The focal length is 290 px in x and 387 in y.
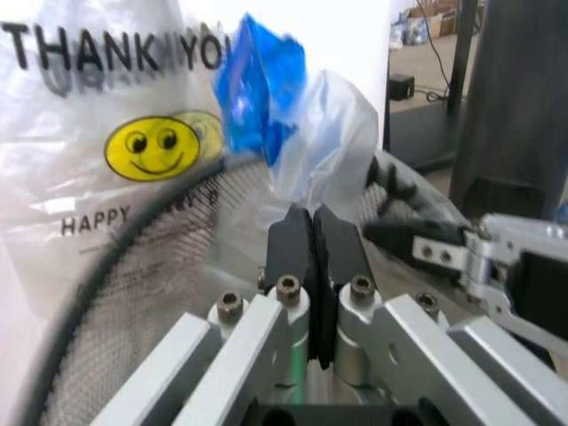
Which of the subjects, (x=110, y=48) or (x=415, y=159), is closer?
(x=110, y=48)

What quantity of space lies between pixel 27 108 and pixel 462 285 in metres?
0.38

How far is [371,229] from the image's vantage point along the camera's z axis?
194mm

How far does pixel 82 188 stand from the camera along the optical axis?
317mm

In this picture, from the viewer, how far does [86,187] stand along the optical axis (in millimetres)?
319

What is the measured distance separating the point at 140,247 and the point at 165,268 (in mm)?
38

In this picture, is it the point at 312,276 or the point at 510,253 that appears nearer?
the point at 312,276

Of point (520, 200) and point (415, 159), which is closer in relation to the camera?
point (520, 200)

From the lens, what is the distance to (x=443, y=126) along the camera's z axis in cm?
119.1

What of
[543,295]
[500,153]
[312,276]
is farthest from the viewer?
[500,153]

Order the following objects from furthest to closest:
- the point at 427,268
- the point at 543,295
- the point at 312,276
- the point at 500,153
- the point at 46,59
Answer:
the point at 500,153 > the point at 46,59 > the point at 427,268 > the point at 543,295 > the point at 312,276

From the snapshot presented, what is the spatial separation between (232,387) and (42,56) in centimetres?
33.7

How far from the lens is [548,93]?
1.856 ft

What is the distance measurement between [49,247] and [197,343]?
1.091ft

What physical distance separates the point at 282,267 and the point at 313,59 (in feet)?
1.56

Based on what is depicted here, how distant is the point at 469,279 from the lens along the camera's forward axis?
0.514 feet

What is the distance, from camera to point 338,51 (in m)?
0.55

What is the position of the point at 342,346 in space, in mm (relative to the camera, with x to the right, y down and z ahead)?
(19, 30, 90)

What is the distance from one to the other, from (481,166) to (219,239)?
629 millimetres

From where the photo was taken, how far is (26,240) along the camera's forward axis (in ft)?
0.99

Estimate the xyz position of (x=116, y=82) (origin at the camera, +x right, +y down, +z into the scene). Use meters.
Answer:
(-0.183, -0.112, 0.316)

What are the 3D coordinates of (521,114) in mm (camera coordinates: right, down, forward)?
(499, -160, 598)

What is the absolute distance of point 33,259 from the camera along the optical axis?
0.31 m
